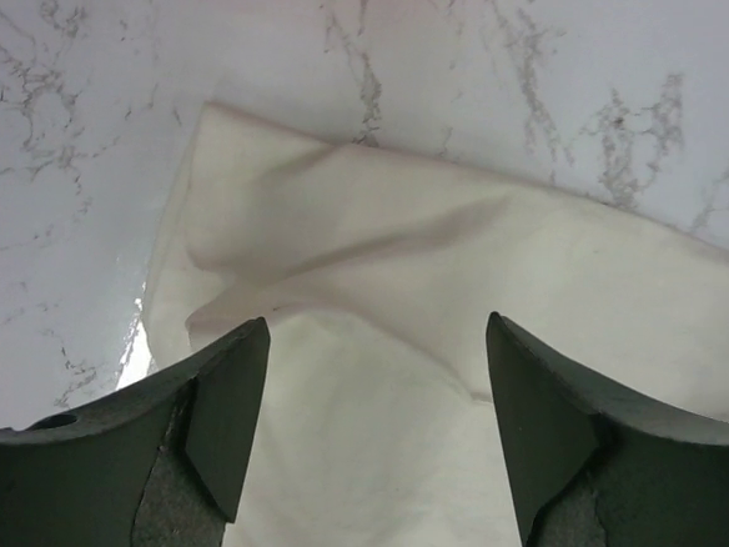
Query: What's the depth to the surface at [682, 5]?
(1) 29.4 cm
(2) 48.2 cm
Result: (1)
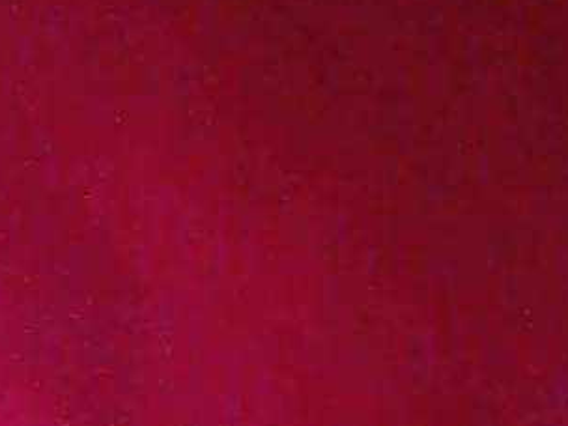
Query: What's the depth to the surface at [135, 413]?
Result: 2.0 cm.
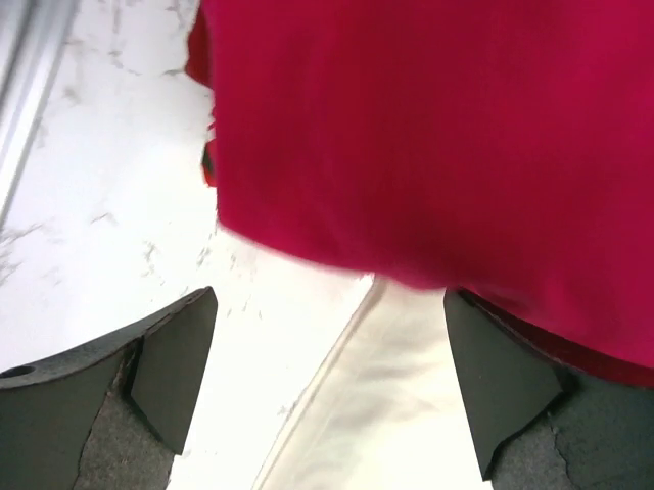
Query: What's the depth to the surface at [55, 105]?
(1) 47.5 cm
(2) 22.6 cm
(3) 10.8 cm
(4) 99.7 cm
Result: (2)
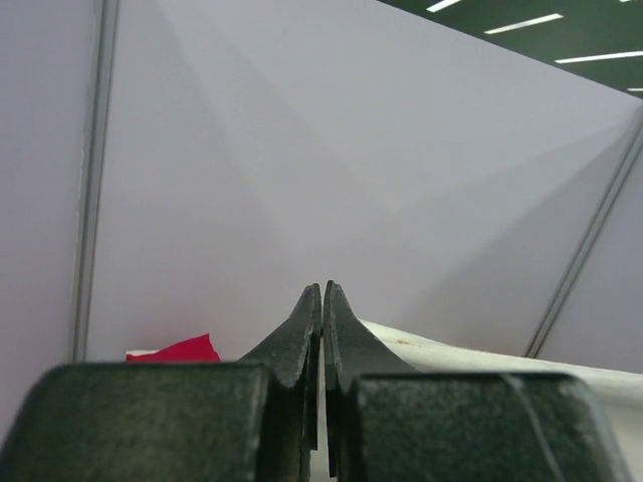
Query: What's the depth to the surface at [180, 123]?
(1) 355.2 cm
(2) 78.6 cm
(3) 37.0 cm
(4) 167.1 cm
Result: (2)
